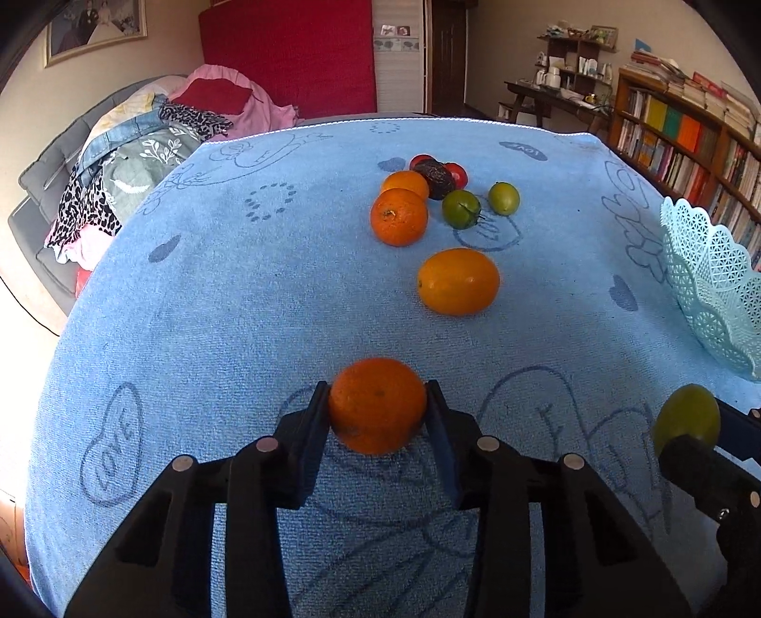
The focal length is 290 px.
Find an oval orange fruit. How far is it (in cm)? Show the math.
Pixel: (458, 282)
Endpoints: (458, 247), (458, 315)
Size in pixels = 315 − 247 = 68 px
Physical size ≈ 3.5 cm
Distance from the camera = focal length × physical size / size in pixels = 290 × 3.5 / 68 = 14.9 cm
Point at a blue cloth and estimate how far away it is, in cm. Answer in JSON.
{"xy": [249, 280], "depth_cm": 17.6}
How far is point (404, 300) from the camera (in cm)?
16.6
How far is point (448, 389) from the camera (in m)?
0.133
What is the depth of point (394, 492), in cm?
10.5
